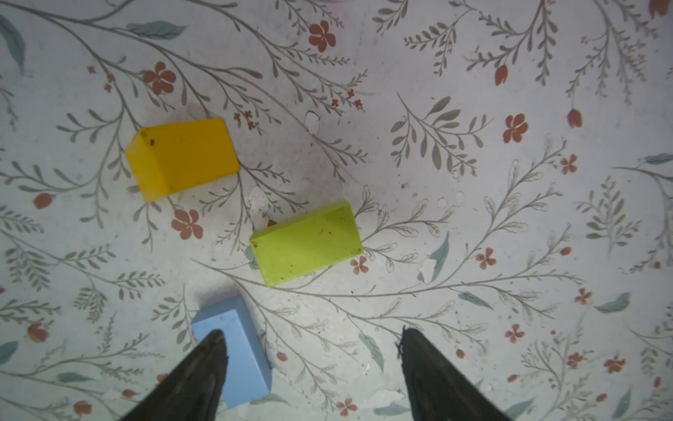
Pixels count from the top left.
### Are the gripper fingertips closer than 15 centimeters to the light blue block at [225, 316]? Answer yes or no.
yes

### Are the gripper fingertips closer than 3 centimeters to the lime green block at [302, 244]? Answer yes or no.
no

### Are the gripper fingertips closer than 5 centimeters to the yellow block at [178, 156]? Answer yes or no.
no

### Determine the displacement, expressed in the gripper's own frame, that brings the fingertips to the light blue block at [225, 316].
left 5.3 centimeters; down 2.8 centimeters; forward 3.7 centimeters

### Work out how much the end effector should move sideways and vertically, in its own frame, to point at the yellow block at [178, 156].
left 6.5 centimeters; up 5.7 centimeters

